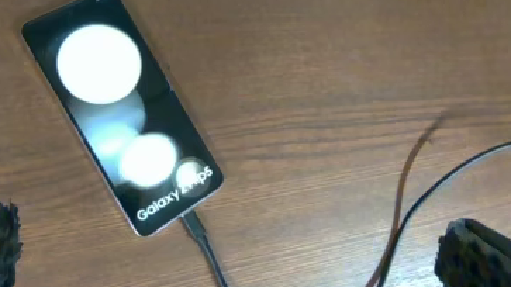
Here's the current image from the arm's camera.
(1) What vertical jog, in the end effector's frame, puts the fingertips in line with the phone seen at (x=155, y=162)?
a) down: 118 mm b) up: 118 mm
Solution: a
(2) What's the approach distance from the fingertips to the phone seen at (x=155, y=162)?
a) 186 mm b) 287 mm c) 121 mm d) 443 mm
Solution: a
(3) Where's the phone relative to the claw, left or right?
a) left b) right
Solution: a
